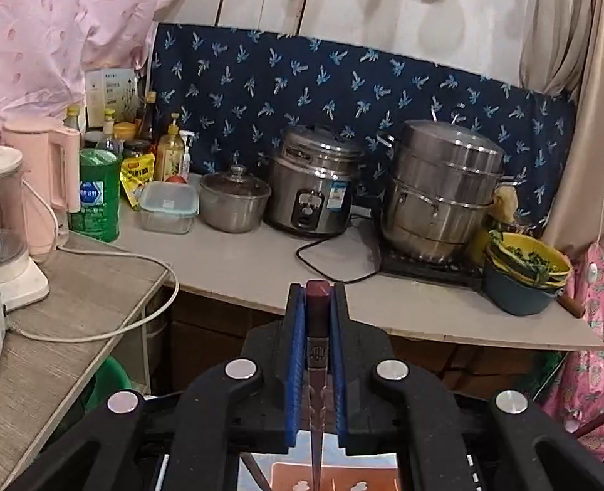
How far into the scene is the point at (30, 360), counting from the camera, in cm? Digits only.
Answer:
41.6
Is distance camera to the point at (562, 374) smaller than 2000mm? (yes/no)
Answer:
yes
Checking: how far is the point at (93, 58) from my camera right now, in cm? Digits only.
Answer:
86.5
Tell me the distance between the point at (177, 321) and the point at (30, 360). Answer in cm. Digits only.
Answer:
50.2
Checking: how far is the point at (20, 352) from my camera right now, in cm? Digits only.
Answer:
42.1
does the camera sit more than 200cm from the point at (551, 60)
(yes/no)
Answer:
no
